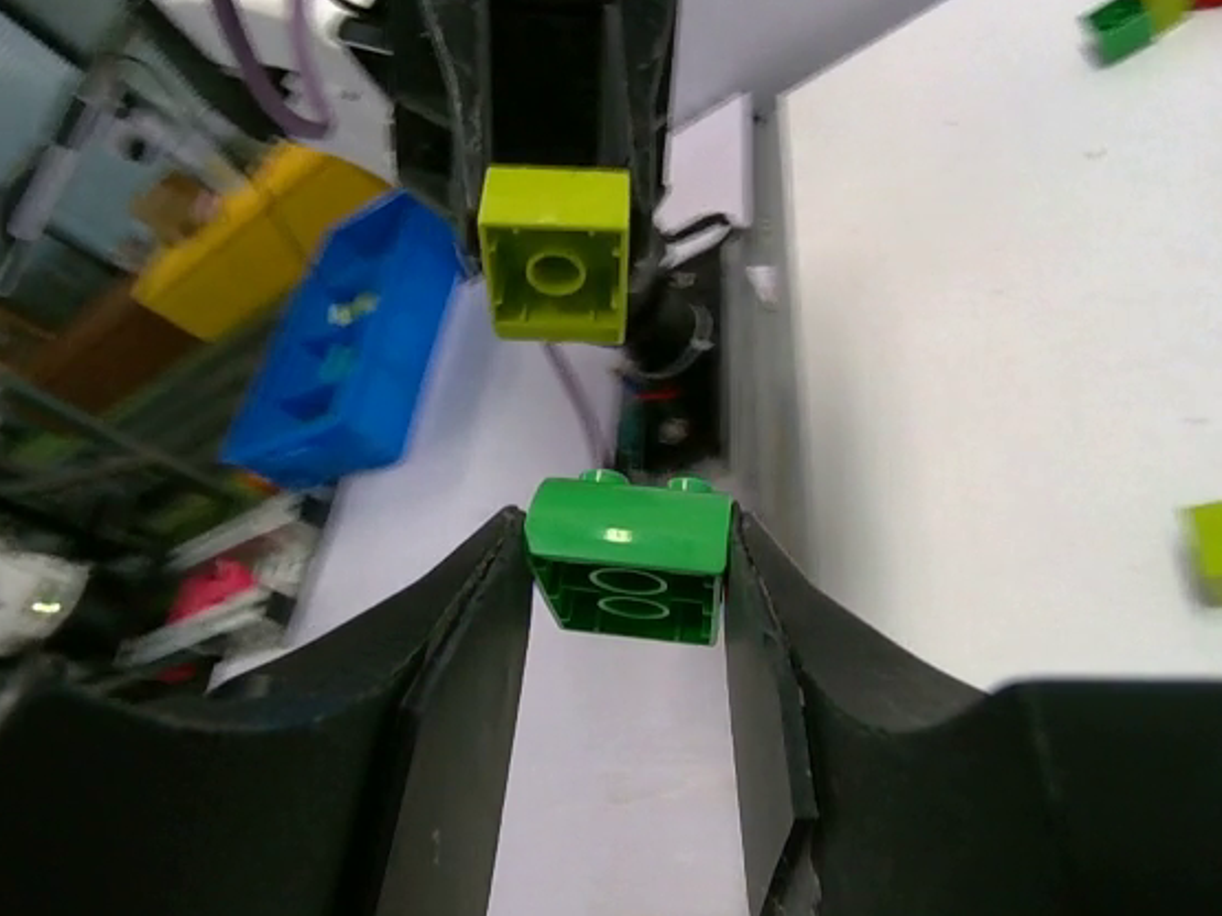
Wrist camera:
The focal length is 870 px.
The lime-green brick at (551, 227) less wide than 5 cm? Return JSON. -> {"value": true}
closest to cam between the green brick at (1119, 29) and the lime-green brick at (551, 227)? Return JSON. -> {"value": "lime-green brick"}
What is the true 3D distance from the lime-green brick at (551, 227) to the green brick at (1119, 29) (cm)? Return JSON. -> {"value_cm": 51}
